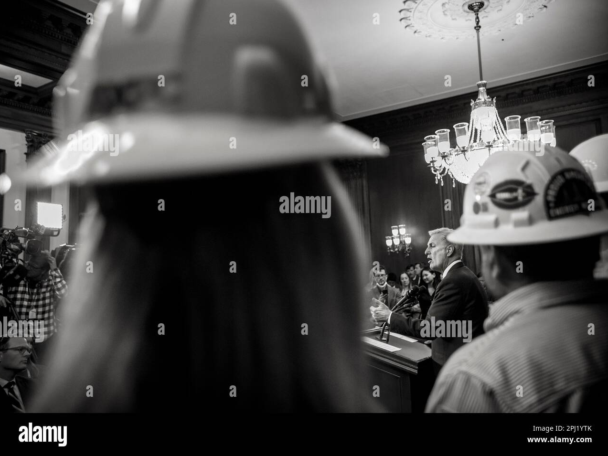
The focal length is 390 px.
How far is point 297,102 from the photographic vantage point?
511 mm

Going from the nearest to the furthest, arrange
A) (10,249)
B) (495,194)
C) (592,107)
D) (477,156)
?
(495,194)
(10,249)
(477,156)
(592,107)

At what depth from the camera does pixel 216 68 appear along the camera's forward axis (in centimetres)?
50

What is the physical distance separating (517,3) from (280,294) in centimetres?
356

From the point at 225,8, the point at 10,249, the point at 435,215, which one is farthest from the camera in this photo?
the point at 435,215

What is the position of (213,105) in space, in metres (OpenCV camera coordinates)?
(-0.12, -0.16, 0.51)

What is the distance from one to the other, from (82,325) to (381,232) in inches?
220

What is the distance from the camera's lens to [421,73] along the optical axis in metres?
4.46

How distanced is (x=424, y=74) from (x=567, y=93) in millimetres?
1715

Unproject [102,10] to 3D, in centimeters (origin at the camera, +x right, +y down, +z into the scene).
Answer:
(-26, -28, 50)

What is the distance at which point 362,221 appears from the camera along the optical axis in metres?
6.02

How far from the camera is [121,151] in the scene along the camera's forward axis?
1.78 ft

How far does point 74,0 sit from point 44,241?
2095 mm

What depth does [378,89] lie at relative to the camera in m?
4.80

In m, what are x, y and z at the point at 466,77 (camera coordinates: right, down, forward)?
(1.94, -1.79, 4.66)

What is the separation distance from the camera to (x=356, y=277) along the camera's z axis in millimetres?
606

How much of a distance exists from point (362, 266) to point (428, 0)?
3.11m

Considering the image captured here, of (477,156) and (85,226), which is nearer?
(85,226)

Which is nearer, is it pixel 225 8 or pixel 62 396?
pixel 225 8

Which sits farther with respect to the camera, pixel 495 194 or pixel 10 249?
pixel 10 249

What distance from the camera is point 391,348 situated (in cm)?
199

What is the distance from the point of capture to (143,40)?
1.62 feet

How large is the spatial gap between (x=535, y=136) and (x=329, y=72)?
2620mm
